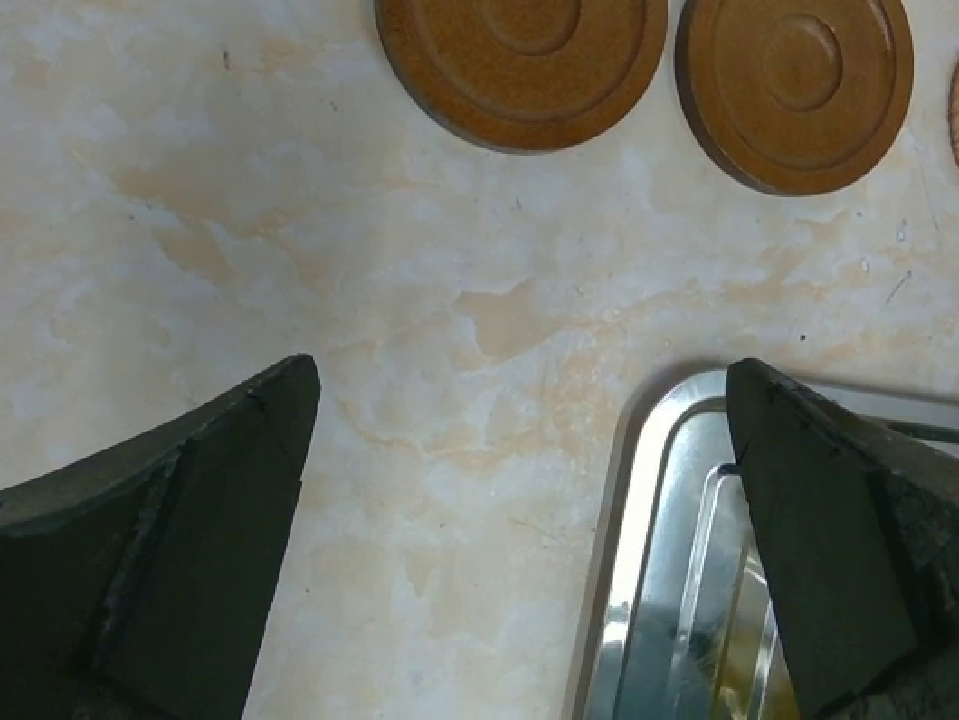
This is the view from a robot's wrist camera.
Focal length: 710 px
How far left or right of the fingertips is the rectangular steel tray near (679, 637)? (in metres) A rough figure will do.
Right 0.07 metres.
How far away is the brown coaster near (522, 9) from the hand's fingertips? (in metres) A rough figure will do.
0.16 metres.
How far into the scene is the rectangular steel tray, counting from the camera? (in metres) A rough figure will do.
0.30 metres.
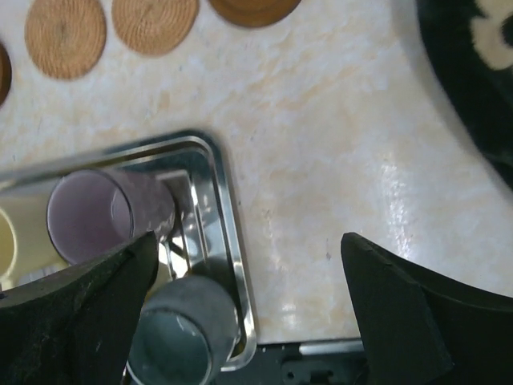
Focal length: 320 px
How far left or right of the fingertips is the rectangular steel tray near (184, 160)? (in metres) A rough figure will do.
Left 0.07 metres.
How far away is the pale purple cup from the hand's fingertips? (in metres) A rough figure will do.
0.24 metres.
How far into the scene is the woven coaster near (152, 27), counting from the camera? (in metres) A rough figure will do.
0.33 metres.
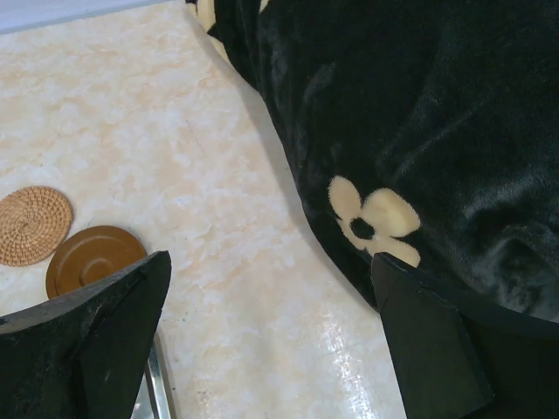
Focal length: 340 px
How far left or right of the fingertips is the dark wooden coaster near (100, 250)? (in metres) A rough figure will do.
Left 0.20 metres.
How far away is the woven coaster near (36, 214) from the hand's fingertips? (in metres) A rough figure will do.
0.38 metres.
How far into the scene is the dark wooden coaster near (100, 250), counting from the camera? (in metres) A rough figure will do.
0.39 metres.
